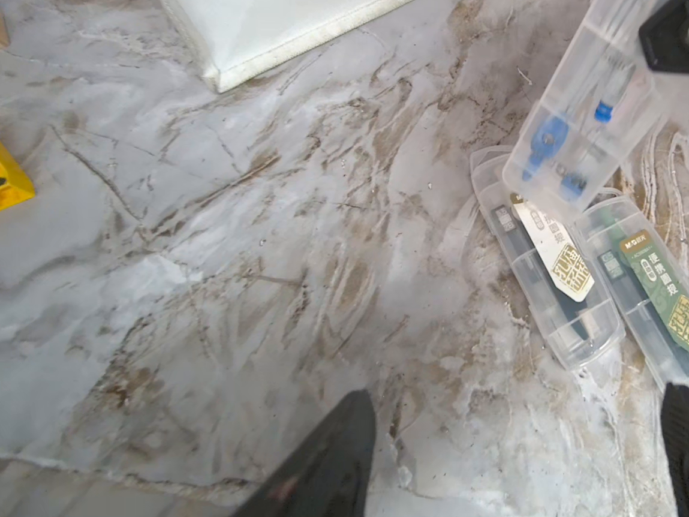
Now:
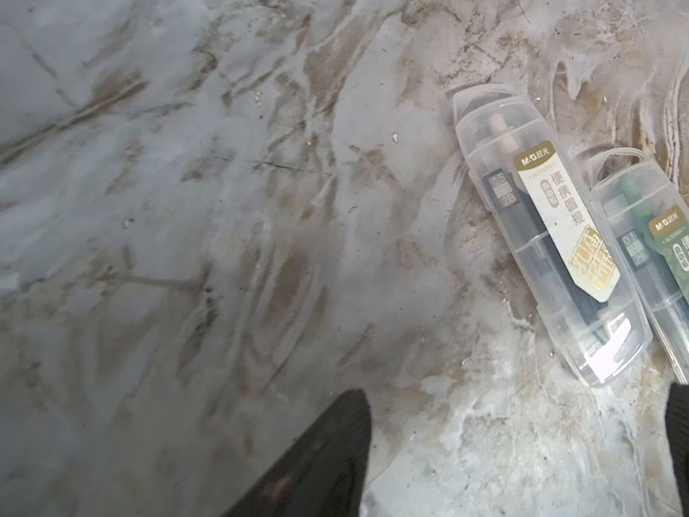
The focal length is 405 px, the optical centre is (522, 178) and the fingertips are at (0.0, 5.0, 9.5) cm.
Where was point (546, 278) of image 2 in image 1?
[536, 285]
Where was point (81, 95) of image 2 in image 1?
[244, 166]
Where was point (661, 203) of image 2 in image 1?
[631, 227]
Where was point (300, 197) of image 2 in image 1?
[365, 226]
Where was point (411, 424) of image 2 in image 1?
[432, 391]
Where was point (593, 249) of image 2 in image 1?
[571, 261]
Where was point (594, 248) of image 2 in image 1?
[572, 260]
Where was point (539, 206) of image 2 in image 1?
[529, 229]
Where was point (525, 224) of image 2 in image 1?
[521, 244]
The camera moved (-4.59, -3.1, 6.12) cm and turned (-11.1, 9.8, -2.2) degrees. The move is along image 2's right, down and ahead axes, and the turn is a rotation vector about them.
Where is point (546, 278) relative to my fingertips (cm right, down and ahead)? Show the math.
Same point in image 1: (536, 285)
Lens distortion: small
With the camera's turn undone = (536, 285) rotated by (11.1, -9.8, 2.2) degrees = (464, 204)
Parallax in x = 464 - 546 = -82 px
Pixels from centre = 464 - 522 = -58 px
Depth = (focal length · move right - pixels from centre · move ahead) / parallax = (405 · (-4.59) - (-58) · 6.12) / (-82) = (-1858.95 - (-354.96)) / (-82) = -1503.99 / (-82) = 18.3 cm
Right of the camera ≈ 1.1 cm
Down from the camera ≈ 4.2 cm
From the fingertips = (right, down, depth) - fingertips = (1.1, 4.2, 18.3) - (0.0, 5.0, 9.5) = (1.1, -0.8, 8.8) cm
Would closing now pinch that exact spot? no
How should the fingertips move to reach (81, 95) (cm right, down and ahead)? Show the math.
Same point in image 1: (244, 166)
Lens distortion: small
With the camera's turn undone = (244, 166) rotated by (11.1, -9.8, 2.2) degrees = (118, 63)
Parallax in x = 118 - 81 = 37 px
Pixels from centre = 118 - 522 = -404 px
Depth = (focal length · move right - pixels from centre · move ahead) / parallax = (405 · (-4.59) - (-404) · 6.12) / 37 = (-1858.95 - (-2472.48)) / 37 = 613.53 / 37 = 16.6 cm
Right of the camera ≈ -18.1 cm
Down from the camera ≈ -3.2 cm
From the fingertips = (right, down, depth) - fingertips = (-18.1, -3.2, 16.6) - (0.0, 5.0, 9.5) = (-18.1, -8.2, 7.1) cm
Would closing now pinch that exact spot? no
